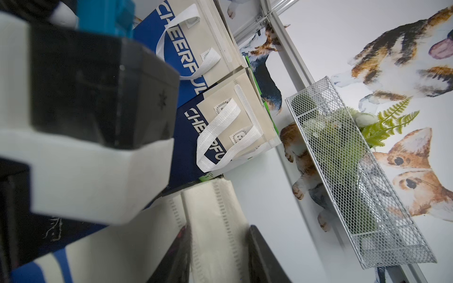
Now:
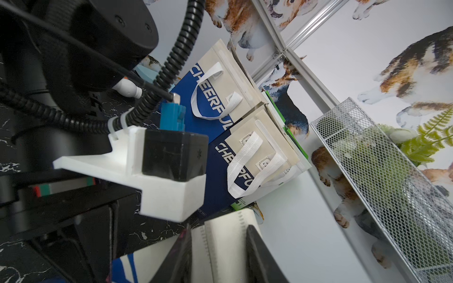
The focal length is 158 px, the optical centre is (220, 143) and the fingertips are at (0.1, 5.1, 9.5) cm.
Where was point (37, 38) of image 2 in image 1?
out of view
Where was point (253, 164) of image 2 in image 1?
[226, 137]
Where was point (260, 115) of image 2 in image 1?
[241, 80]
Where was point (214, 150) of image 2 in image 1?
[183, 116]
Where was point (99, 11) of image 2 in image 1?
out of view
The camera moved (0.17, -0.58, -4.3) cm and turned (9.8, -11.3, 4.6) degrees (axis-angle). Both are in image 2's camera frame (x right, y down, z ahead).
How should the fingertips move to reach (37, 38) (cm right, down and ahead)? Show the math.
Match in image 1: out of view, so can't triangulate
Depth ~ 8.7 cm
Right of the camera ~ -10.1 cm
Down from the camera ~ -5.4 cm
Offset = (right, down, depth) - fingertips = (-10.1, -5.4, 8.7) - (0.1, 5.1, 9.5) = (-10.2, -10.5, -0.8) cm
Between the fingers? no
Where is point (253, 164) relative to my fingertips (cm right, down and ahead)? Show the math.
Match in image 1: (226, 137)
Lens distortion: small
Without the rotation = (226, 137) rotated by (-9.8, 11.3, -4.6) degrees = (259, 163)
Parallax in x = 259 - 253 = 6 px, too small to triangulate
Depth ~ 30.7 cm
Right of the camera ~ 6.4 cm
Down from the camera ~ 3.9 cm
Offset = (right, down, depth) - fingertips = (6.4, 3.9, 30.7) - (0.1, 5.1, 9.5) = (6.3, -1.2, 21.2) cm
Between the fingers? no
